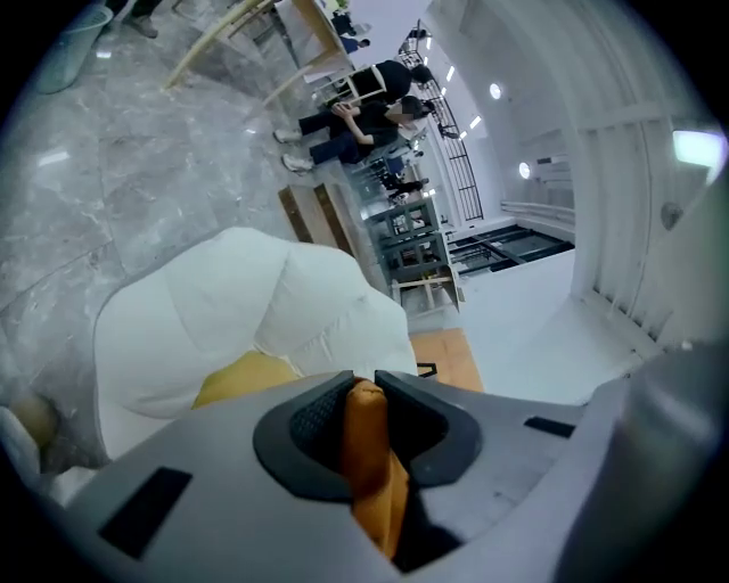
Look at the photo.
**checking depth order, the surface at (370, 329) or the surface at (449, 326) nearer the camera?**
surface at (370, 329)

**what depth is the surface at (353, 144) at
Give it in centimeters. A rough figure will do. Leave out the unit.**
108

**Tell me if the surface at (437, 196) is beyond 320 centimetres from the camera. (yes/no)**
Yes

